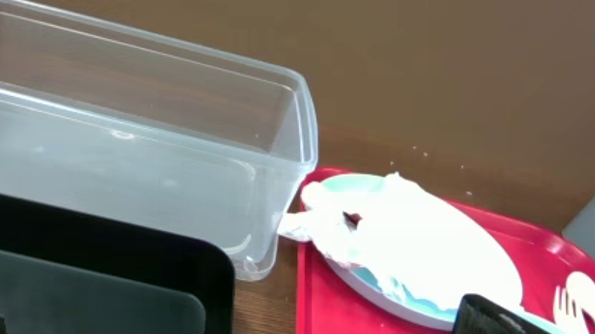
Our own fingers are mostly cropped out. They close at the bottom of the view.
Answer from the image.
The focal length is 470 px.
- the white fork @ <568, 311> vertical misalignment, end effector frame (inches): 8.7 down
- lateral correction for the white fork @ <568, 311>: right
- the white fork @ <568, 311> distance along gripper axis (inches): 8.8
